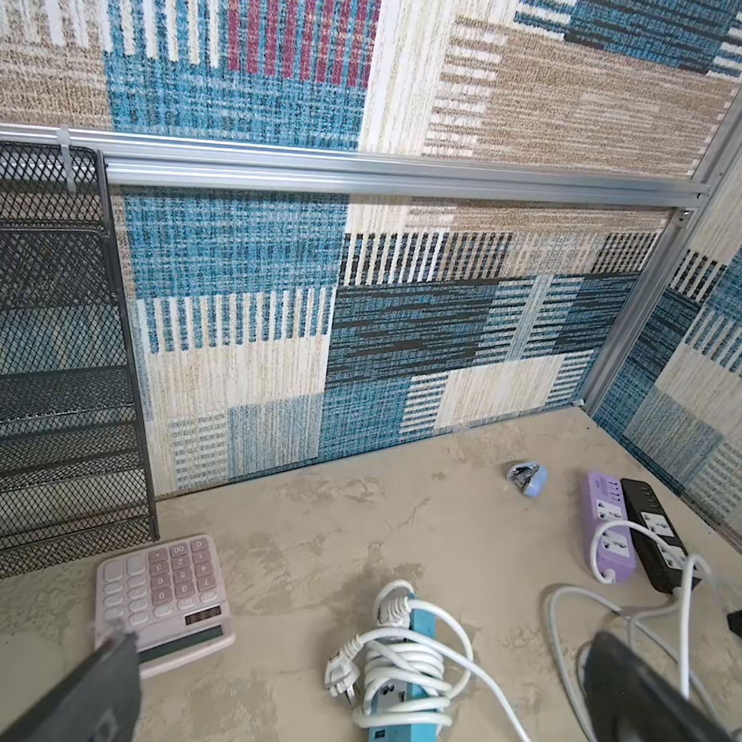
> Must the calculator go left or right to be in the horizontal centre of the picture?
Right
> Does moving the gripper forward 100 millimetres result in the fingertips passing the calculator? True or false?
False
